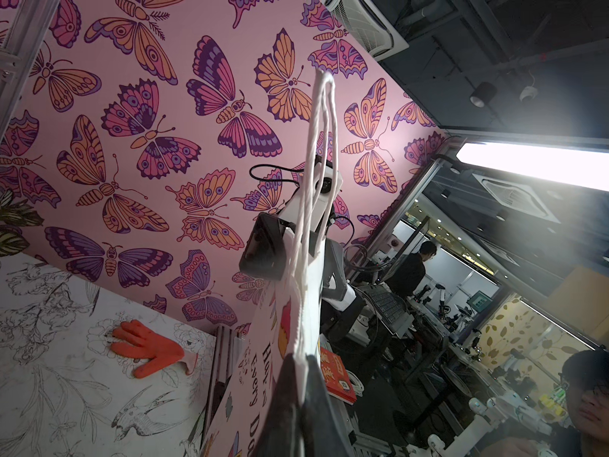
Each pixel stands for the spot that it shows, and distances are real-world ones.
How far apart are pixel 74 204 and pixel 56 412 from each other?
456 mm

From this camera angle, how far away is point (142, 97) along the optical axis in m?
0.622

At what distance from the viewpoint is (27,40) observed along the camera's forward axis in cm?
53.2

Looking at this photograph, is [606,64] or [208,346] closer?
[208,346]

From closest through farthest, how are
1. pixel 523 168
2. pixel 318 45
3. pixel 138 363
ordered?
pixel 523 168, pixel 138 363, pixel 318 45

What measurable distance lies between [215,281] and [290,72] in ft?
2.022

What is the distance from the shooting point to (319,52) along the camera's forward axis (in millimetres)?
664

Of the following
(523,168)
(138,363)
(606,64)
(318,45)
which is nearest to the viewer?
(523,168)

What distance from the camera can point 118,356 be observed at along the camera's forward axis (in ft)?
1.973

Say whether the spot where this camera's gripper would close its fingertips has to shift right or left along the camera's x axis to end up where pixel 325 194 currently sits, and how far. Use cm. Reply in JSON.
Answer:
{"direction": "right", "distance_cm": 2.4}

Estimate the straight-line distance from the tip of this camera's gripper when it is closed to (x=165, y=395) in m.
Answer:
0.675

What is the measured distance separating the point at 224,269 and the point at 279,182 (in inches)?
12.35

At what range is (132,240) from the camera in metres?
0.732

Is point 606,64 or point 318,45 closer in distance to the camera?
point 318,45

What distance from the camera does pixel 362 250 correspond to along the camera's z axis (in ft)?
2.857

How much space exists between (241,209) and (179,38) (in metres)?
0.417

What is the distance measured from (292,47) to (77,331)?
0.821m

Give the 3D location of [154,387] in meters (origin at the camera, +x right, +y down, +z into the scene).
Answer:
(-0.348, 0.344, 0.597)

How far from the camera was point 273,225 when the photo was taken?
27.2cm

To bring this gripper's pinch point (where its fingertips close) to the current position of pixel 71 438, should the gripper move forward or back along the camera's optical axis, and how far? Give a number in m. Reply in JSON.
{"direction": "forward", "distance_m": 0.351}

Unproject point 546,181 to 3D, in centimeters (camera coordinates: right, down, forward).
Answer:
(49.5, -9.1, 52.8)

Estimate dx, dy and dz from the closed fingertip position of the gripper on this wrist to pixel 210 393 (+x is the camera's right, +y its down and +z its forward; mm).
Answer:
(-242, 350, 571)

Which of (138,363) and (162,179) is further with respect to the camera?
(162,179)

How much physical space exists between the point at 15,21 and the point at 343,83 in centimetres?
72.4

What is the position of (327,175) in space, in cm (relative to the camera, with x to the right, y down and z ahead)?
(2.5, -5.6, 28.7)

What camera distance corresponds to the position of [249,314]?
35.06 inches

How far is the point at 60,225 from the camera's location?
68.3 centimetres
